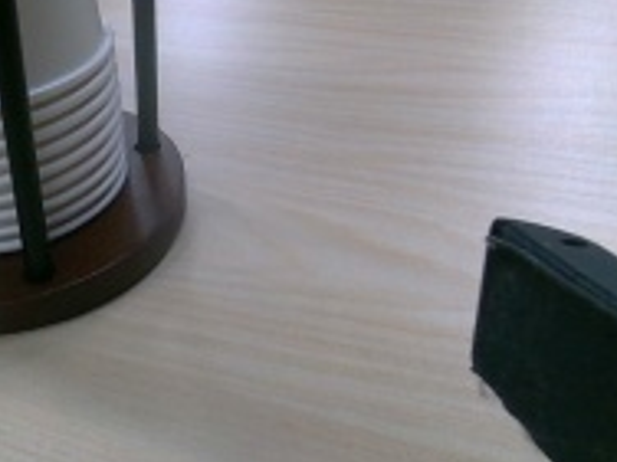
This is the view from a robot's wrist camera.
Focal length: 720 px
Relative to the camera, the surface at <201, 47> sits at a depth of 12.4 in.
In the comparison between the holder seen at <67, 257> and the surface at <385, 113>, the closer to the camera is the holder seen at <67, 257>.
The estimated depth of the surface at <319, 11> from the camera is 13.8 in.
The actual distance between the surface at <201, 47> and the holder seen at <67, 257> is close to 6.4 in.
In the comparison between the surface at <126, 434> and the surface at <359, 168>, the closer to the camera is the surface at <126, 434>.
The direct distance between the surface at <319, 11> and the surface at <395, 139> works out to 4.8 in.
